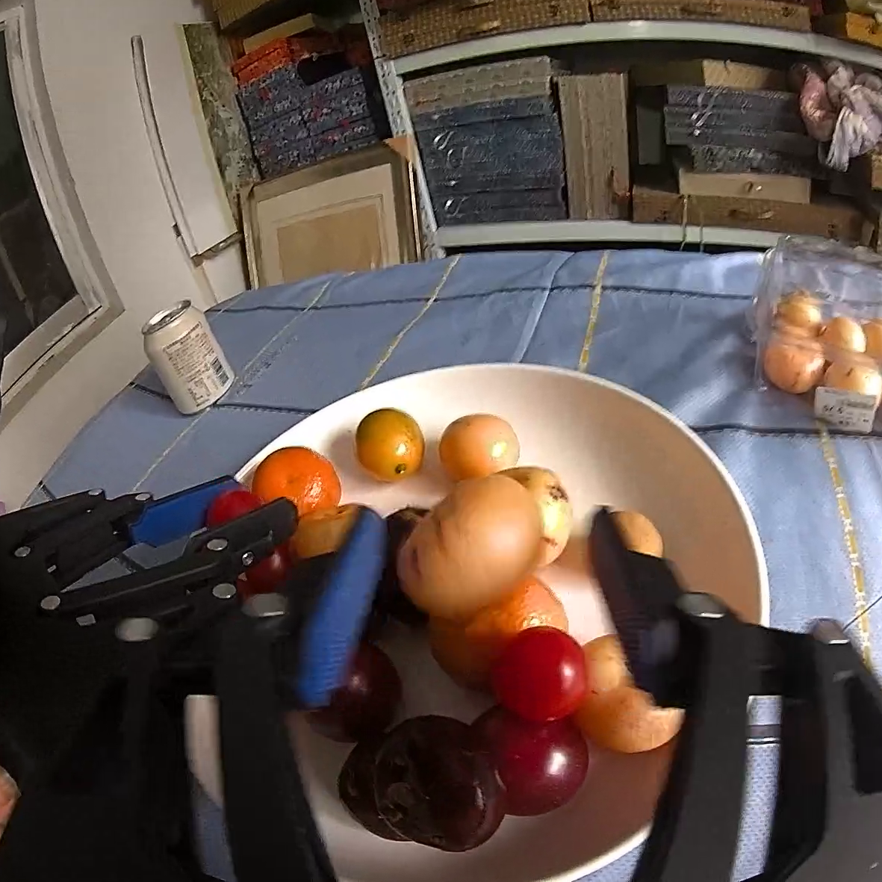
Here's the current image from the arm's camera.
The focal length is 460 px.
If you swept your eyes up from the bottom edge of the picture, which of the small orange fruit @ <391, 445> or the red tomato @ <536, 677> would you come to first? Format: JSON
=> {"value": "the red tomato"}
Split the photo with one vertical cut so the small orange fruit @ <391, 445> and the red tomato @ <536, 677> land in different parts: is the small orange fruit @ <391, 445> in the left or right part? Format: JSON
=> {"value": "left"}
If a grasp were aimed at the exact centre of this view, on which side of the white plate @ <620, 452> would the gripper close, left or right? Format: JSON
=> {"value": "left"}
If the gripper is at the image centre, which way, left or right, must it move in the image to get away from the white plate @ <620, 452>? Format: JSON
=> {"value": "left"}
